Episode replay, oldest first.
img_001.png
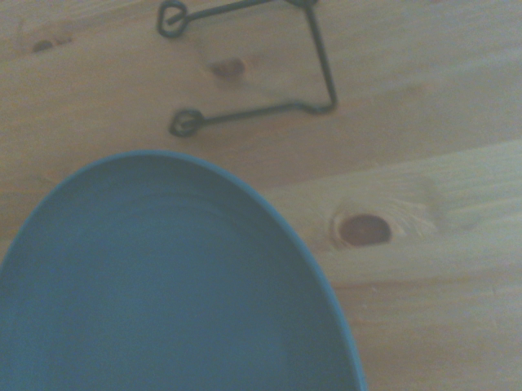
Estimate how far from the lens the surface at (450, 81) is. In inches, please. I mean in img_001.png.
12.0 inches

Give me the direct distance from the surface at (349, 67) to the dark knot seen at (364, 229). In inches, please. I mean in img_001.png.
4.2 inches

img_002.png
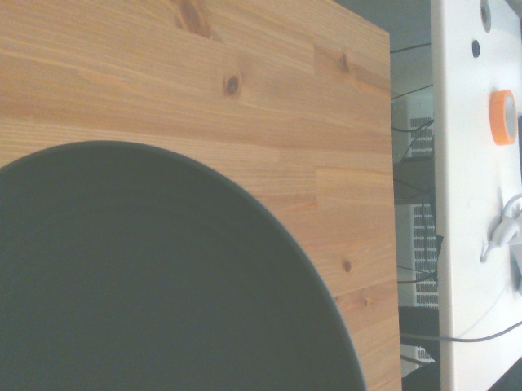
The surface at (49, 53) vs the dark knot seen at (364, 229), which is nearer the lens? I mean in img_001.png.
the dark knot seen at (364, 229)

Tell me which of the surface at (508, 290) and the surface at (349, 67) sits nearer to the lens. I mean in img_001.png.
the surface at (508, 290)

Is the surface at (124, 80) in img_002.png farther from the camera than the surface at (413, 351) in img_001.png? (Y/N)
Y

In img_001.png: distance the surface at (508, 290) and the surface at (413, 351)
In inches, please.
2.5 inches

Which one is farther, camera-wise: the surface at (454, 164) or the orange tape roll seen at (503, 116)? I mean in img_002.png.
the orange tape roll seen at (503, 116)

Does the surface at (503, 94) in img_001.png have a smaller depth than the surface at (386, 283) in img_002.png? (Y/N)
Y

